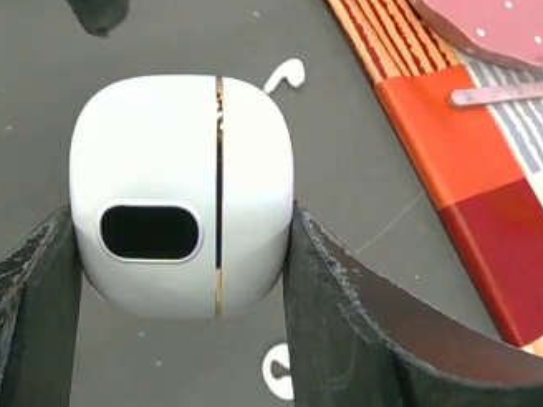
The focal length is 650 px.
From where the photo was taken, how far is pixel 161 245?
0.124 m

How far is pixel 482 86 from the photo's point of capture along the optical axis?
1.555 feet

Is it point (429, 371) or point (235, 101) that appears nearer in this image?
point (429, 371)

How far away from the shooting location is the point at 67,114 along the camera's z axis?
1.209 feet

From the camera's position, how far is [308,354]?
0.379 feet

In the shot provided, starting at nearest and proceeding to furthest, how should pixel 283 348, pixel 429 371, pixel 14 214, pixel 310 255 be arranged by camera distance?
pixel 429 371
pixel 310 255
pixel 14 214
pixel 283 348

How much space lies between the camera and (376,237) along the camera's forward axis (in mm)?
415

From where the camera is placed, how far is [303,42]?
445 mm

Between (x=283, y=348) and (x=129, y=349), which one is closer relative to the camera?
(x=129, y=349)

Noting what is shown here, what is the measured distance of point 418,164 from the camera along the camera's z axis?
0.435 meters

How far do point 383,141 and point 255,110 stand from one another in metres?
0.328

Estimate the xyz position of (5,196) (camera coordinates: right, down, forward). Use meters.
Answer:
(-0.145, -0.004, 0.342)

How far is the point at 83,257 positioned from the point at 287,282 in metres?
0.043

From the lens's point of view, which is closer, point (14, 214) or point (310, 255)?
point (310, 255)

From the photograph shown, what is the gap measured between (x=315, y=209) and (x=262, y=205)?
284 mm

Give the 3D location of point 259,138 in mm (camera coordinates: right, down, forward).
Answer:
(-2, -12, 120)

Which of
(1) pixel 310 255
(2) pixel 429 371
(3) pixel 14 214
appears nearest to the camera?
(2) pixel 429 371

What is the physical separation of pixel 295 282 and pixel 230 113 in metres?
0.035

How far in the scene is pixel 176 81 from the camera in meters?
0.123

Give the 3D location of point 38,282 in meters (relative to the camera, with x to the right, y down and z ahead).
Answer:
(-0.036, 0.012, 0.099)

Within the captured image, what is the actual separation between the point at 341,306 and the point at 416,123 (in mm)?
364

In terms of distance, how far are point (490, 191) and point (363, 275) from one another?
0.362 m

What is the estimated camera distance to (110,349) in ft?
1.108
